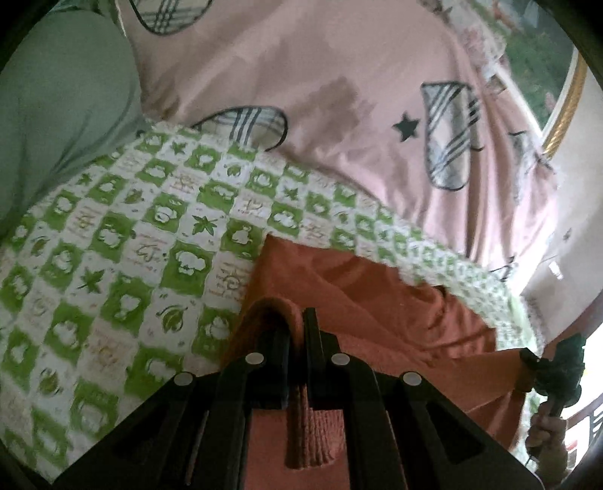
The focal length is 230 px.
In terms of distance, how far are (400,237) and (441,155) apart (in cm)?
15.9

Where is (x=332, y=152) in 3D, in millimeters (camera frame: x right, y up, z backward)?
(52, 147, -314)

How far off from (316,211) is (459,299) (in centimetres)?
32.0

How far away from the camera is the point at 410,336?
24.5 cm

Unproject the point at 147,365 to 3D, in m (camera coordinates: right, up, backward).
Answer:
(-0.108, -0.080, -0.129)

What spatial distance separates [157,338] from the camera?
144 millimetres

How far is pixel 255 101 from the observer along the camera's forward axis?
259mm

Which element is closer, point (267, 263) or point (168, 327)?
point (168, 327)

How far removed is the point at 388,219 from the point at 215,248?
0.933 feet

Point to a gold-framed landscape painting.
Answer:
[558,75]

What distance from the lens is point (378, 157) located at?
0.314 m

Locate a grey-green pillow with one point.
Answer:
(57,124)

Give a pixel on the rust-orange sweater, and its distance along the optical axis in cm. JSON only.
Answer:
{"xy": [362, 297], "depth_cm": 23.5}

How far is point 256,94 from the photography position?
25.0cm

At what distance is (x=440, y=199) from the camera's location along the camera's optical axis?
0.366 meters

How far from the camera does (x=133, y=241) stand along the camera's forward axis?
0.170 m

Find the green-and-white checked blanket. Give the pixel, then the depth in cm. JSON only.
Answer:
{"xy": [124, 241], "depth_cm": 16.6}

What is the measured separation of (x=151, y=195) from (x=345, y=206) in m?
0.257

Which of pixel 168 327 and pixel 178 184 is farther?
pixel 178 184

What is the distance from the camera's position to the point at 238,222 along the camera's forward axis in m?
0.232
